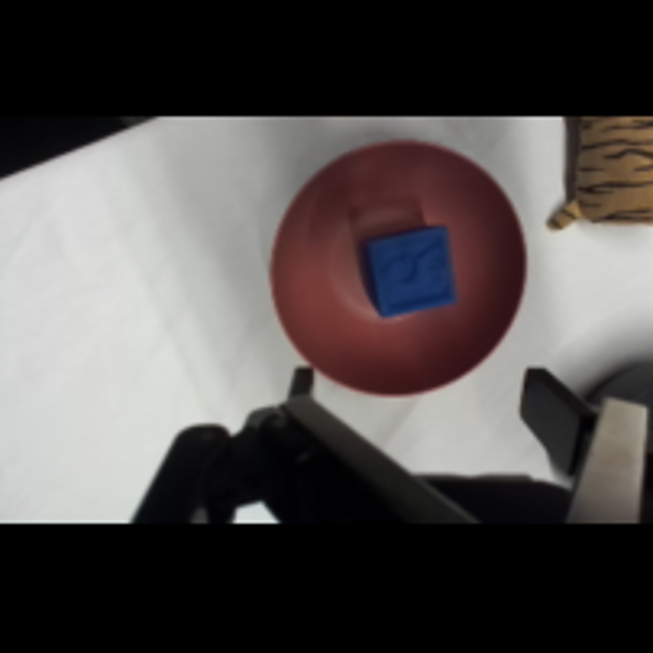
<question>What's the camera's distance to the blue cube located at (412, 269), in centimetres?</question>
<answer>27.3 centimetres.</answer>
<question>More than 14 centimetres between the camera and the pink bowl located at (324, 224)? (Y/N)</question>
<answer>Y.</answer>
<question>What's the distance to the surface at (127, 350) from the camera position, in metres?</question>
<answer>0.341 metres.</answer>
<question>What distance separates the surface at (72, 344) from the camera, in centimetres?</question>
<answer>33.9 centimetres.</answer>
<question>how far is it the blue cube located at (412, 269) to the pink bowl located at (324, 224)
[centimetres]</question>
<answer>8.0 centimetres.</answer>
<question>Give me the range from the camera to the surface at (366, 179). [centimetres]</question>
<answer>28.8 centimetres.</answer>
